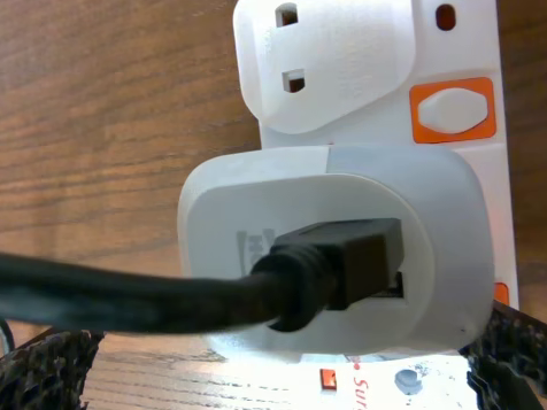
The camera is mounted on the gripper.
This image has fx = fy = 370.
**Depth to the spot at pixel <337, 117>, please. Use mm. Just the number.**
101

**Of the spot at pixel <190, 38> and the spot at pixel <74, 151>, which sits deeper in the scene?**
spot at pixel <74, 151>

**Is the spot at pixel <428, 151> or the spot at pixel <313, 242> the nearer one?**
spot at pixel <313, 242>

**camera to the spot at pixel <341, 28> distance pls
Use mm. Just the number.**
98

**Please compute the straight-line distance between the spot at pixel <353, 22> and the spot at pixel <74, 151>. Use mm. Just the number.**
133

**depth of the spot at pixel <353, 22>
Use mm. Just the number.**
96

